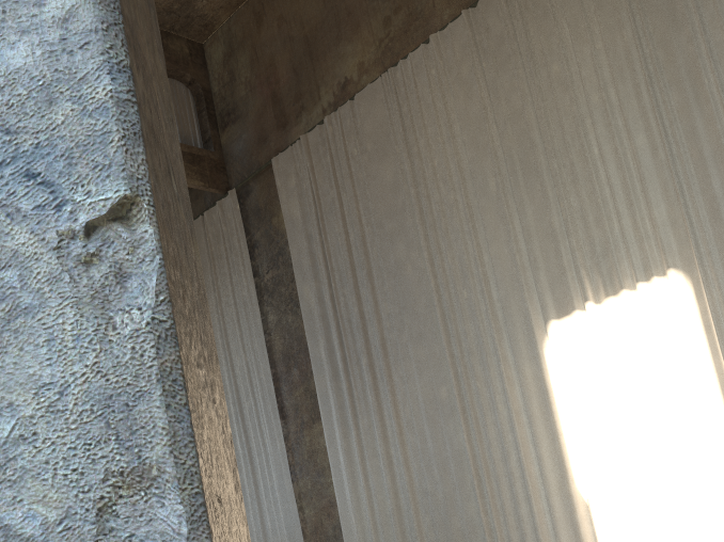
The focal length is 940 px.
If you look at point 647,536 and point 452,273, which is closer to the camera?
point 647,536

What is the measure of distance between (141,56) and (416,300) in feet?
38.0

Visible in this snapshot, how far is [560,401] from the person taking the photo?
1091cm

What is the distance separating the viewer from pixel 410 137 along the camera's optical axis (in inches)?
515

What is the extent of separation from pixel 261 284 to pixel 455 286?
4253 mm

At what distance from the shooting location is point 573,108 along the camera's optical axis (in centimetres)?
1125

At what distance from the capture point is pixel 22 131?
39.9 inches

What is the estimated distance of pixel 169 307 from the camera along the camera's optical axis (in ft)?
3.16

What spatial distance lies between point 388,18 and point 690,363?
6778 millimetres

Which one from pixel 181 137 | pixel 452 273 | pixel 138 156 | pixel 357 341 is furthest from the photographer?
pixel 181 137

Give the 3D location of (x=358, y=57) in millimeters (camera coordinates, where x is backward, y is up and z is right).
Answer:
(-14297, 3004, -41)

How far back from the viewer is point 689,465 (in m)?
9.58

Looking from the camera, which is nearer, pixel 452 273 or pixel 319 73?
pixel 452 273

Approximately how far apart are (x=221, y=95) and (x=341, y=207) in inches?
154

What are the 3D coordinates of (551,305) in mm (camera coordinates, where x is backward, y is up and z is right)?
(-11115, -404, 2233)

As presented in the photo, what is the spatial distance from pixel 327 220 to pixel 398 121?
1.83 meters

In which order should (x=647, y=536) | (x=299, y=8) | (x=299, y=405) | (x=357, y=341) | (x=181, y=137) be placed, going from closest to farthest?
(x=647, y=536) → (x=357, y=341) → (x=299, y=405) → (x=299, y=8) → (x=181, y=137)

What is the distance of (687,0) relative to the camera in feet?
34.3

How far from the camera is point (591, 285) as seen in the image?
1080 centimetres

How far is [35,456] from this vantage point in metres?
0.89

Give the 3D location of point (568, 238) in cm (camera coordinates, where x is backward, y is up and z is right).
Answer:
(-1102, 37, 239)

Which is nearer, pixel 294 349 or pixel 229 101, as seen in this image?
pixel 294 349

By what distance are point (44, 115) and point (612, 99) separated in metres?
10.5
